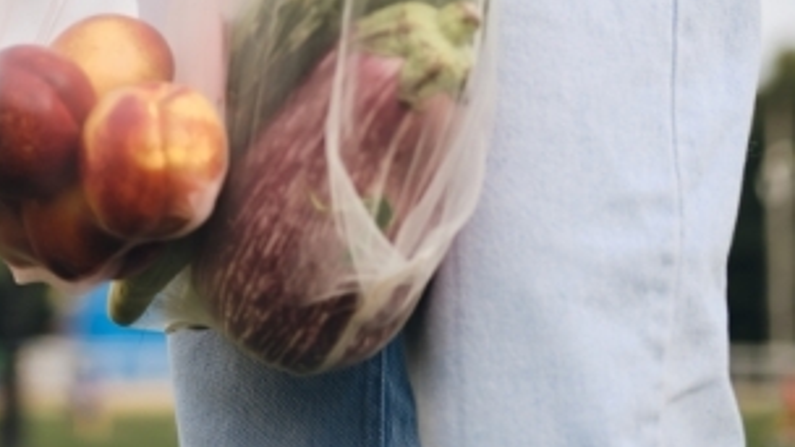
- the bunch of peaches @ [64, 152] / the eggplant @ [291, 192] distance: 0.3 feet
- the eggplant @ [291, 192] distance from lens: 4.2 feet
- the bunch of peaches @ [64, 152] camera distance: 4.1 feet
